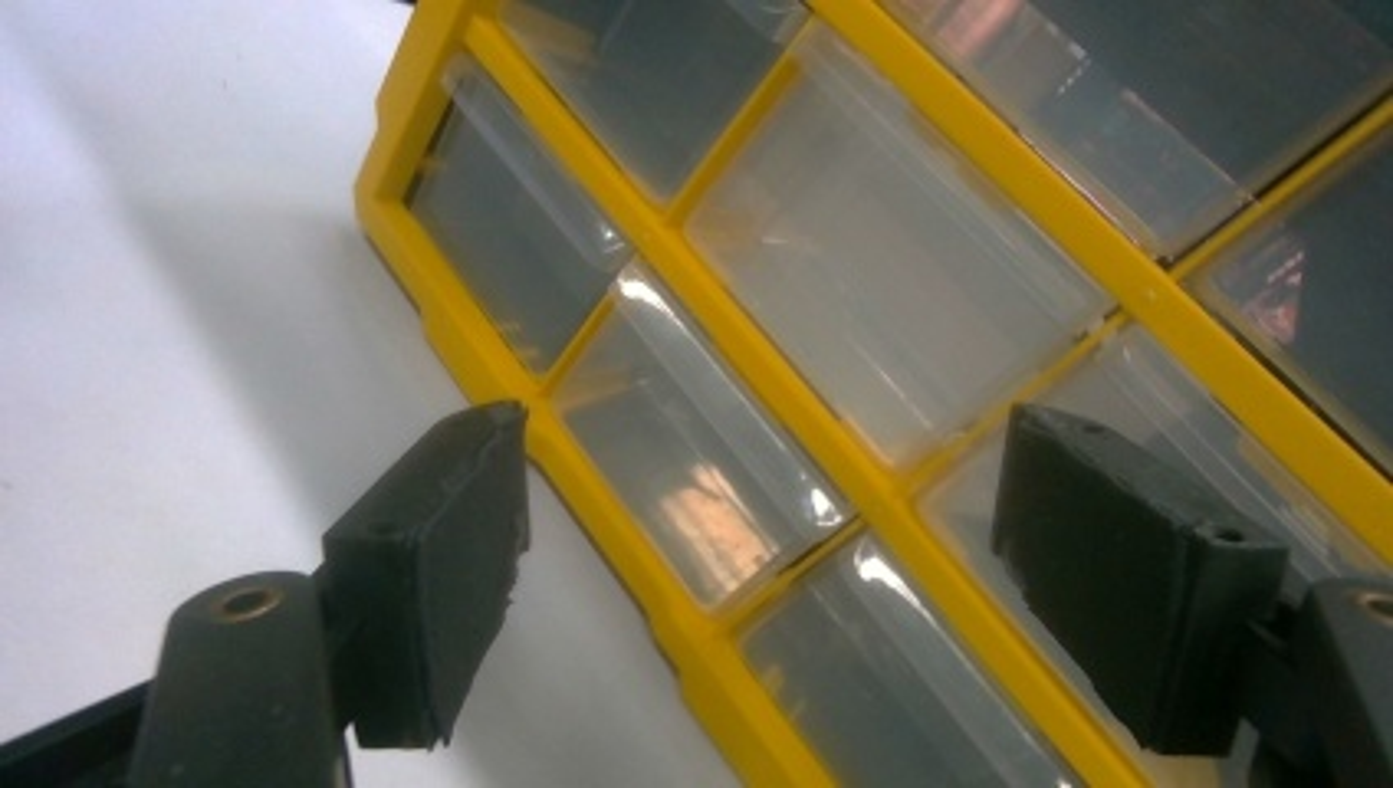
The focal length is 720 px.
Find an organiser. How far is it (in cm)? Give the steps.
Location: (908, 287)
Edges: (754, 137), (1004, 388)
Apparent size = sqrt((1004 - 754)^2 + (388 - 137)^2) = 354 px
Actual size: about 11.2 cm
Distance from the camera = focal length * actual size / apparent size = 720 * 11.2 / 354 = 22.8 cm
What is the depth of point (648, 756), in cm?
25.0
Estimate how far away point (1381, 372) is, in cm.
16.5
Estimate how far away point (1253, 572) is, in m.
0.066
